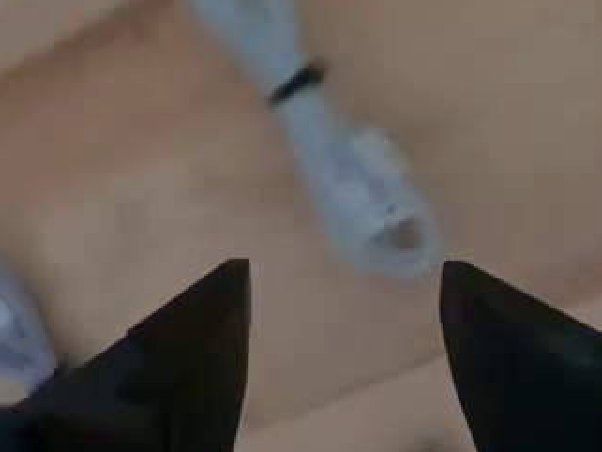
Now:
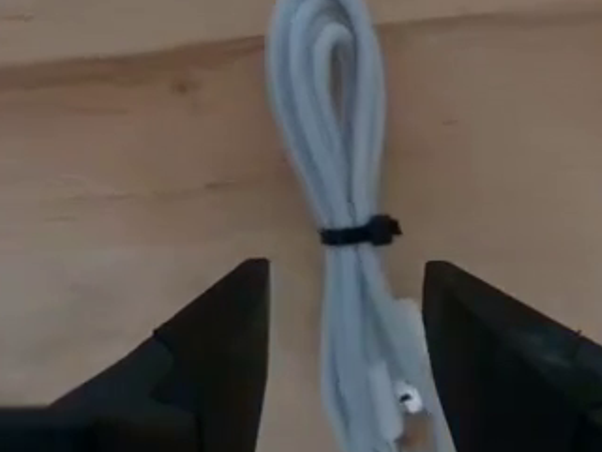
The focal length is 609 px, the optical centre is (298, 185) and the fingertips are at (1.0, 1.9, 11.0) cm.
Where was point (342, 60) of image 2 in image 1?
out of view
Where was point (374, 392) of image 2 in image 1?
[350, 206]
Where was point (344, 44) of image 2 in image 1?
out of view
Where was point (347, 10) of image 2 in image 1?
out of view
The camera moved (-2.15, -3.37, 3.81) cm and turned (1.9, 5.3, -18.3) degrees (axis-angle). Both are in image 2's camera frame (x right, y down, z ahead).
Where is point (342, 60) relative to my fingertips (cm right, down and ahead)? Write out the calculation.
Match in image 1: out of view, so can't triangulate
Depth ≈ 13.7 cm
Right of the camera = (x − centre x) × depth / focal length = (342 − 298) × 13.7 / 609 = 1.0 cm
Down from the camera = (y − centre y) × depth / focal length = (60 − 185) × 13.7 / 609 = -2.8 cm
From the fingertips = (right, down, depth) − fingertips = (1.0, -2.8, 13.7) − (1.0, 1.9, 11.0) = (0.0, -4.7, 2.7) cm
Is that point where the fingertips would close? no
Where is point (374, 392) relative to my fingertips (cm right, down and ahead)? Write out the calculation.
Match in image 1: (350, 206)
Lens distortion: small
Without the rotation = (350, 206) rotated by (-1.9, -5.3, 18.3) degrees = (282, 232)
Disparity in y = 232 − 392 = -160 px
Pixels from centre = 232 − 185 = 47 px
Depth = (focal length × move down − pixels from centre × move ahead) / disparity = (609 × (-3.37) − 47 × 3.81) / (-160) = (-2052.33 − 179.07) / (-160) = -2231.4 / (-160) = 13.9 cm
Right of the camera = (x − centre x) × depth / focal length = (374 − 298) × 13.9 / 609 = 1.7 cm
Down from the camera = (y − centre y) × depth / focal length = (392 − 185) × 13.9 / 609 = 4.7 cm
From the fingertips = (right, down, depth) − fingertips = (1.7, 4.7, 13.9) − (1.0, 1.9, 11.0) = (0.7, 2.8, 2.9) cm
Is that point where the fingertips would close? no
